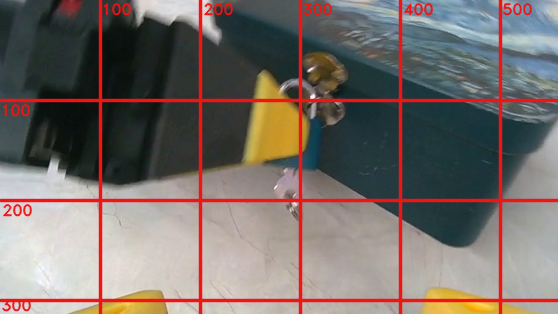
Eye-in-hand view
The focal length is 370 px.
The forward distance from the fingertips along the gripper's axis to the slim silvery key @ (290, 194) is 8.1 centimetres.
